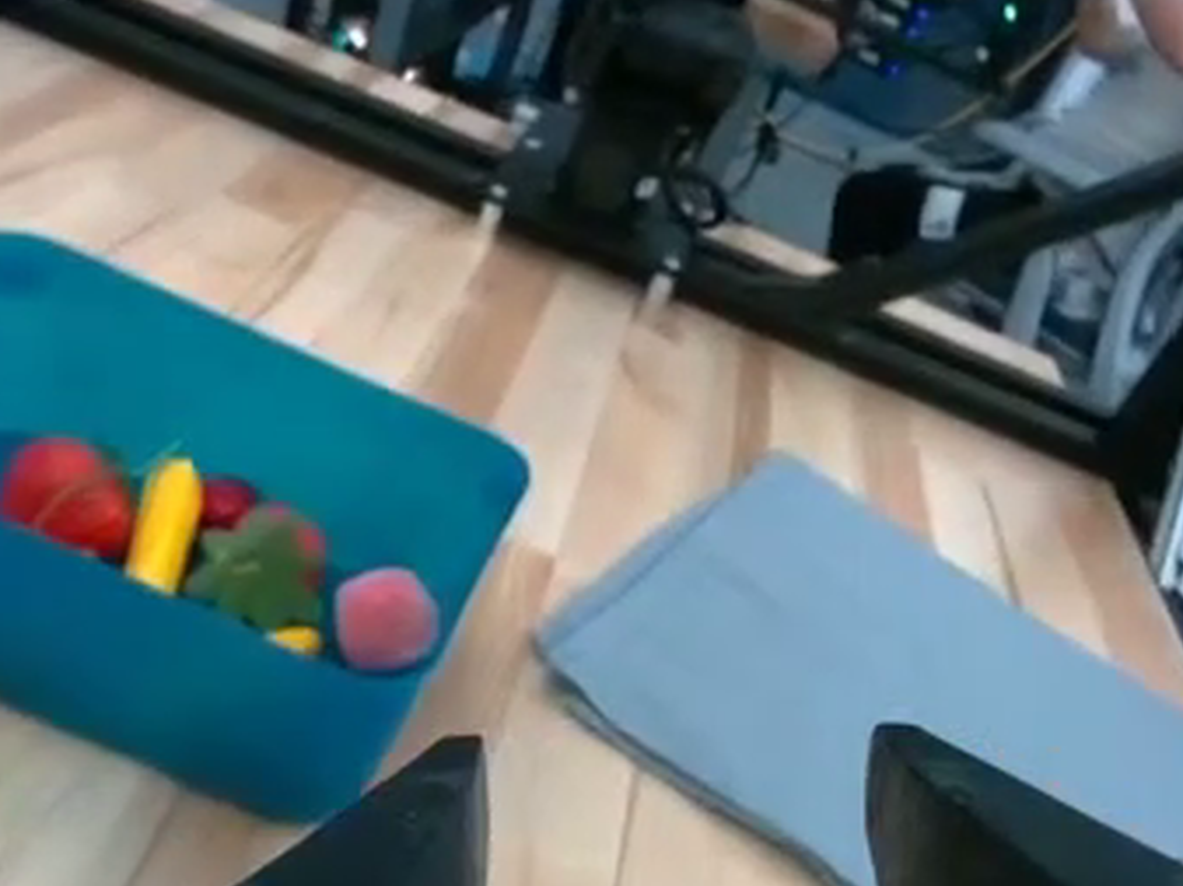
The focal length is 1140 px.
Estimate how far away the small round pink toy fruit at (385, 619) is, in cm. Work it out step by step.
Real size ≈ 3.1 cm
Edge pixels: (334, 619), (439, 619)
Size in pixels = 439 − 334 = 105 px
Distance from the camera = focal length × real size ÷ size in pixels = 1140 × 3.1 ÷ 105 = 33.7 cm
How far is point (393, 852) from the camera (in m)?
0.078
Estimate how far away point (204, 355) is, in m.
0.360
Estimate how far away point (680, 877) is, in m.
0.338
